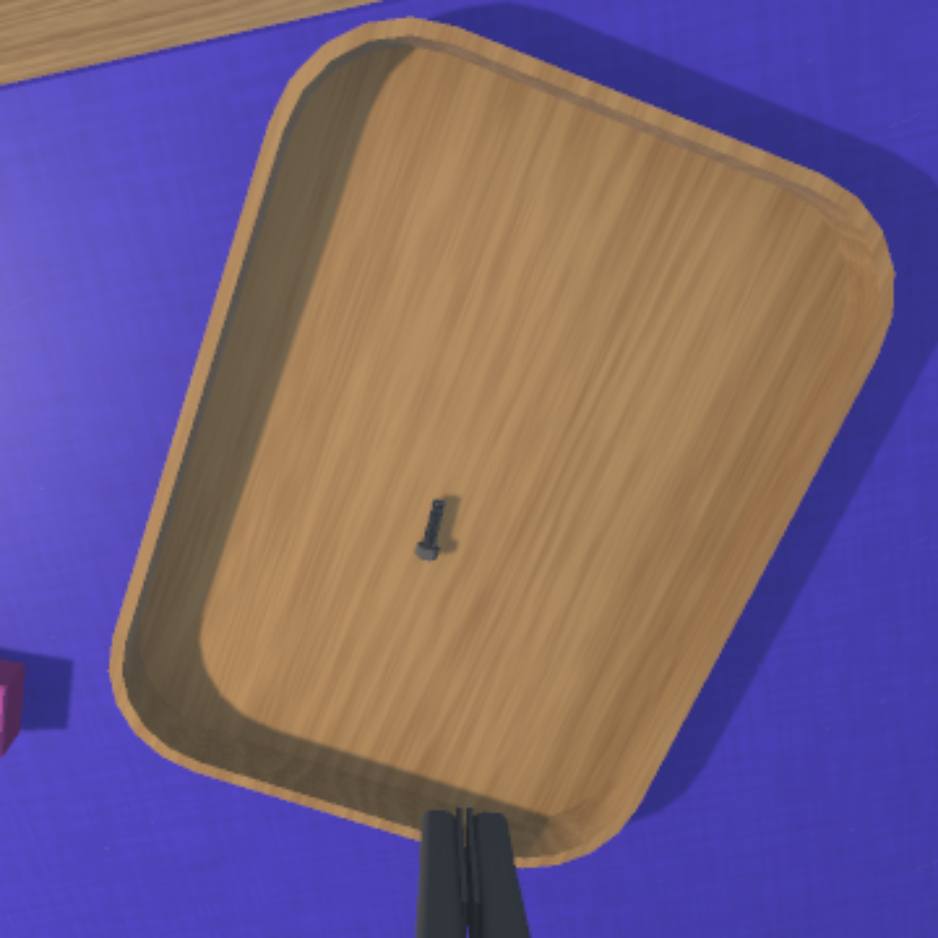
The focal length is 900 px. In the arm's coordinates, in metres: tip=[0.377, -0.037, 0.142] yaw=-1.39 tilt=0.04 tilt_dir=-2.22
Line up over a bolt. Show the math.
Bolt: pixel (431, 532)
Spot straight below the gripper: (428, 493)
Error right in the picture ≈ 0.002 m
Error up in the picture ≈ -0.014 m
Picture right, in the arm's axes = (cos(yaw), sin(yaw)) = (cos(-1.39), sin(-1.39)) = (0.180, -0.984)
Picture up, in the arm's axes = (-sin(yaw), cos(yaw)) = (0.984, 0.180)
Move = error right × picture right + error up × picture up = 0.002 × (0.180, -0.984) + (-0.014) × (0.984, 0.180) = (-0.013, -0.004) m
New position = tip + move = (0.377, -0.037) + (-0.013, -0.004) = (0.364, -0.041) m
Distance to move = √((-0.013)² + (-0.004)²) = 0.014 m
Lined up before the move (within 0.02 m)? 0.014 < 0.02, so yes
